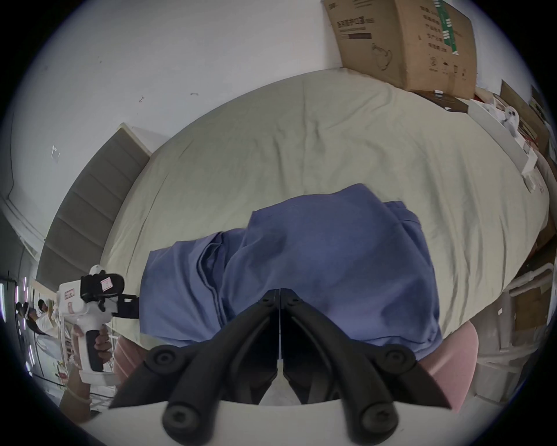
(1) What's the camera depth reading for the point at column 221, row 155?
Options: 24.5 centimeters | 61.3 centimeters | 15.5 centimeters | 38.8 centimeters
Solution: 38.8 centimeters
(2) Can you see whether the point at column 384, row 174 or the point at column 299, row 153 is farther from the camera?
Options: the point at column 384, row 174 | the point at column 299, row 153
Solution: the point at column 299, row 153
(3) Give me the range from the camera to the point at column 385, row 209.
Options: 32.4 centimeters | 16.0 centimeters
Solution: 16.0 centimeters
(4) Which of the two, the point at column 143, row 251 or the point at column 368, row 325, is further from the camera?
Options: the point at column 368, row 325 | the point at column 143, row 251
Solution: the point at column 143, row 251
